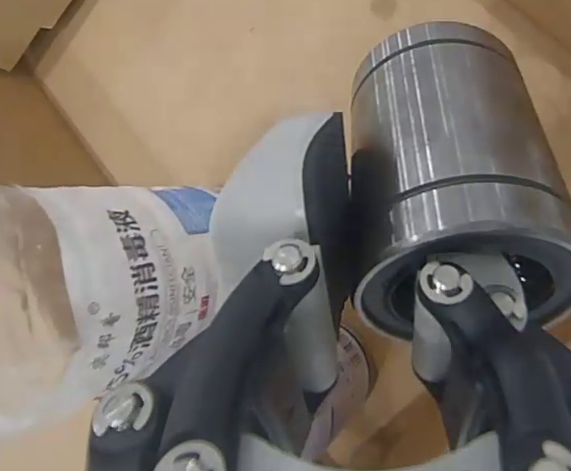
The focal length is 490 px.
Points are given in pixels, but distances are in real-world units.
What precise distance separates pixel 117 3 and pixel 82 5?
0.086 feet

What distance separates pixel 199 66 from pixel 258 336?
0.637 feet

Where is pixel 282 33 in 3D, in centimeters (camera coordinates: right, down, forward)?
(-0.2, -9.6, 22.4)

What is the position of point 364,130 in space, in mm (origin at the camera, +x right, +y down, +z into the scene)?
(20, -26, 119)

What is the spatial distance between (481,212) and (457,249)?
1.0 cm

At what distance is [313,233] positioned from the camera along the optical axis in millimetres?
102

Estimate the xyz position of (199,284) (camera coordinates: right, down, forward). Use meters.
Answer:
(-0.027, 0.015, 0.165)

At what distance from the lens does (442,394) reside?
0.320 feet

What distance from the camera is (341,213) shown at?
11.5 centimetres

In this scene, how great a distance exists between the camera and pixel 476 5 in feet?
0.589

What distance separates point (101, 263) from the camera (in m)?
0.135

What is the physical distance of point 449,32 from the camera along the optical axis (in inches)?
4.51

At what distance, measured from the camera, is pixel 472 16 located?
0.594 feet

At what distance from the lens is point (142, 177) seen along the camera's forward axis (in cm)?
27.2

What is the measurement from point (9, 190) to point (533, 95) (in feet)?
0.578

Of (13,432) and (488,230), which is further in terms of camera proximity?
(13,432)

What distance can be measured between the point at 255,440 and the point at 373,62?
0.307 feet

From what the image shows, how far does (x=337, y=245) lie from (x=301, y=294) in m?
0.021

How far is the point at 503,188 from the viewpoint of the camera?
3.58 inches
